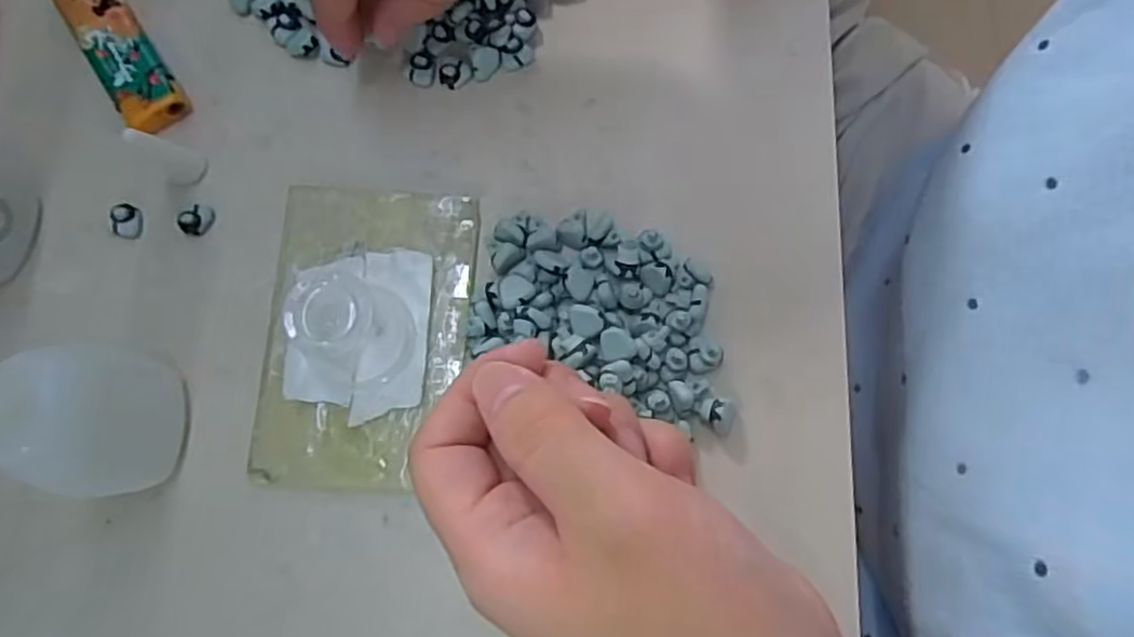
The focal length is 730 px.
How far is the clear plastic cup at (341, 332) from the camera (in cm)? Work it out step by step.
Edges: (283, 325), (414, 325)
Actual span: about 4.3 cm
Apparent span = 414 - 283 = 131 px
Distance from the camera = focal length * actual span / apparent span = 730 * 4.3 / 131 = 24.0 cm
